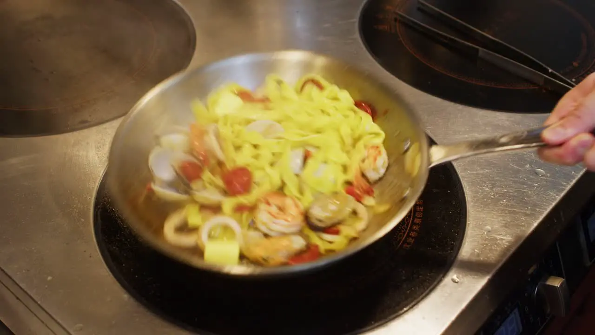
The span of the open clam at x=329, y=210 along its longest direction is 1.7 in.
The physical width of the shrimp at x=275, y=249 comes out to 0.9 in.
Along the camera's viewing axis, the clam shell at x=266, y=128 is 26.9 in out.
